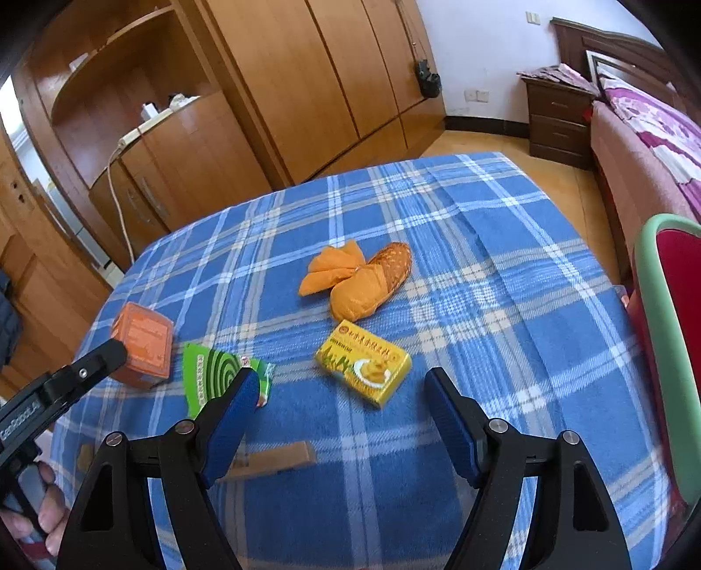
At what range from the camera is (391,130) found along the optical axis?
1103 millimetres

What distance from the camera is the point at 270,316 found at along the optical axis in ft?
0.60

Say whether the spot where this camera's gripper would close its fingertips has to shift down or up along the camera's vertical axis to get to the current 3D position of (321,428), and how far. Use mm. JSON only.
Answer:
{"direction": "down", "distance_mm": 26}

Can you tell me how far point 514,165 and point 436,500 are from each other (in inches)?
11.93

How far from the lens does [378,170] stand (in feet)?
0.91

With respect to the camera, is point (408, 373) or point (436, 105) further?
point (436, 105)

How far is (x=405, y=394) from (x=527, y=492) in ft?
0.26

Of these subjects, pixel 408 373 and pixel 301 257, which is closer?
pixel 408 373

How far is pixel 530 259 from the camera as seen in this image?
14.4cm

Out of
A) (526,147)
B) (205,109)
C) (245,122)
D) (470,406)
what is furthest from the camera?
(526,147)

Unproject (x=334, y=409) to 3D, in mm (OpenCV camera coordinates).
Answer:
(-5, 54, 128)

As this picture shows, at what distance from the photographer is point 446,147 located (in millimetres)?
1467

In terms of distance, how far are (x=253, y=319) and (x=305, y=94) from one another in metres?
0.84

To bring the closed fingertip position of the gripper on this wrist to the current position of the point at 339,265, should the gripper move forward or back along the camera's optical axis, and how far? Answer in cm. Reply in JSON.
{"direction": "forward", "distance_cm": 4.0}

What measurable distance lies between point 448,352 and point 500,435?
0.06 m

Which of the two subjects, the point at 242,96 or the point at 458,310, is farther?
the point at 242,96

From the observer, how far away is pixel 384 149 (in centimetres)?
110.2

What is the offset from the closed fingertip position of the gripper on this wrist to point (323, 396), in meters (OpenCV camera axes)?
(-0.012, 0.013, 0.005)

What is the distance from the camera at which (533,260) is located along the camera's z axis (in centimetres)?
14.3

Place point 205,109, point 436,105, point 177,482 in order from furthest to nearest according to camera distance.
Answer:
point 436,105, point 205,109, point 177,482

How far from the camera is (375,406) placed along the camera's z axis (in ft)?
0.40

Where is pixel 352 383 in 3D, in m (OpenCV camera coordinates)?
(0.004, 0.037, 0.118)

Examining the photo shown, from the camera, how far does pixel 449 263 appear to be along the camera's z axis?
16.5cm

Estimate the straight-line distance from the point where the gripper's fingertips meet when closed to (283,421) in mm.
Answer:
43

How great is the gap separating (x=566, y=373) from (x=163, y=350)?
0.25m

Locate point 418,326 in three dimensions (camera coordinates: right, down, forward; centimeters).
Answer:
(4.0, 1.4, 14.2)

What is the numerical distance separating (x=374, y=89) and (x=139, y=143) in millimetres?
948
